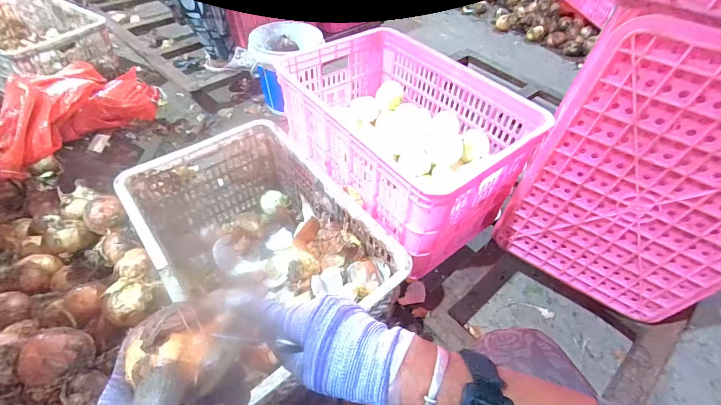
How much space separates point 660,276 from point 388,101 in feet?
2.308

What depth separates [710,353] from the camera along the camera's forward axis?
773mm

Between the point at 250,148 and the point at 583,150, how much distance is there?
70.3 centimetres

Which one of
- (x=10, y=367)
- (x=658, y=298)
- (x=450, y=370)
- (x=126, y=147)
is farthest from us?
(x=126, y=147)

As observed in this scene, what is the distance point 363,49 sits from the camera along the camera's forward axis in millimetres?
891

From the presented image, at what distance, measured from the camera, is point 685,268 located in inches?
22.55

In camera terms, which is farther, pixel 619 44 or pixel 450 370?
pixel 619 44

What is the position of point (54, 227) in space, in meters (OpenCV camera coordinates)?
(-0.676, 0.055, 0.740)

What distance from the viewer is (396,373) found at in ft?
0.828

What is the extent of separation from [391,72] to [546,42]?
1399mm

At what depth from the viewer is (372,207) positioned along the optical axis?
69.6cm

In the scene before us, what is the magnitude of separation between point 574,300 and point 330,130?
0.728 metres

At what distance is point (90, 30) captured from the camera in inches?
45.93

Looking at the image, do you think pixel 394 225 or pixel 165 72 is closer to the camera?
pixel 394 225

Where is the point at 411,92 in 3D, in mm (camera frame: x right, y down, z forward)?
(140, -305, 928)

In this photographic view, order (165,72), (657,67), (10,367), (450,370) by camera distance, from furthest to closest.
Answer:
(165,72) > (10,367) > (657,67) > (450,370)

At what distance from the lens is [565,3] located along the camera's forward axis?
197.2 cm

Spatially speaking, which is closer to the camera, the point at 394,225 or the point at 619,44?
the point at 619,44

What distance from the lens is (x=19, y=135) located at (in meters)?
0.778

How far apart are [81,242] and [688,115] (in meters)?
1.152

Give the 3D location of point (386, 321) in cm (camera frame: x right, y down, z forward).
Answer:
(5.4, 25.0, 70.7)

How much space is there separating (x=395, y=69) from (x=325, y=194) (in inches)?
17.82

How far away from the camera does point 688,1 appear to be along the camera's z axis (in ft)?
1.280
